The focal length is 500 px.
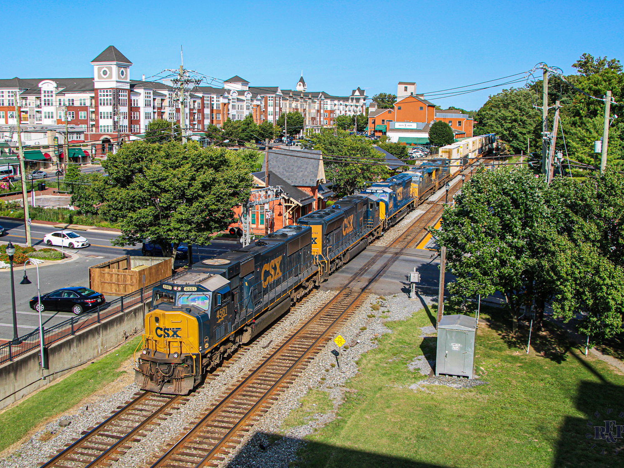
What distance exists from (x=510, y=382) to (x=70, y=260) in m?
34.6

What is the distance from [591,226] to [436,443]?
38.4 feet

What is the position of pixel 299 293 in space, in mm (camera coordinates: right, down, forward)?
(-746, 3528, 29302)

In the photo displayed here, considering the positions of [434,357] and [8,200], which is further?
[8,200]

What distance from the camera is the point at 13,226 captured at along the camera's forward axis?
52.9m

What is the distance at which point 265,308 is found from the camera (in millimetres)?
24201

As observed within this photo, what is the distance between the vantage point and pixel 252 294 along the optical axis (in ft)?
75.3

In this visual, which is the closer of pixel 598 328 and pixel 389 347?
pixel 598 328

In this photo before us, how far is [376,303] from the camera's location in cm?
3007

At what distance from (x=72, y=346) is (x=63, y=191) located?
5584cm

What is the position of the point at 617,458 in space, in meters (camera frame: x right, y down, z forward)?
(9.16, 6.74, 14.88)

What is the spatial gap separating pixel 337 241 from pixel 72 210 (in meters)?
39.2

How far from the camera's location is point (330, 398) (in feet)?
61.9

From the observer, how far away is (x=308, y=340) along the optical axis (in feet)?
79.7

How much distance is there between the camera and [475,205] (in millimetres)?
24625

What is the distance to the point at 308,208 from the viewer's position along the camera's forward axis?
54.5m

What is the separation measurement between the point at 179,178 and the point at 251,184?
5.37 metres

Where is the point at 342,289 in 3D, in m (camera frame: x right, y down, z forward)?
(1.97, 3.63, 32.43)

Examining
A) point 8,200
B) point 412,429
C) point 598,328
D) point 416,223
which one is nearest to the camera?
point 412,429

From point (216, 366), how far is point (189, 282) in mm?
4011

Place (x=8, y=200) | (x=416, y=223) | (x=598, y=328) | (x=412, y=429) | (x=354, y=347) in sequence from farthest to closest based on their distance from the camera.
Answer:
(x=8, y=200) → (x=416, y=223) → (x=354, y=347) → (x=598, y=328) → (x=412, y=429)

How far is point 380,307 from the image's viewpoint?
2941cm

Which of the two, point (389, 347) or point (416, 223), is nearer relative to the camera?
point (389, 347)
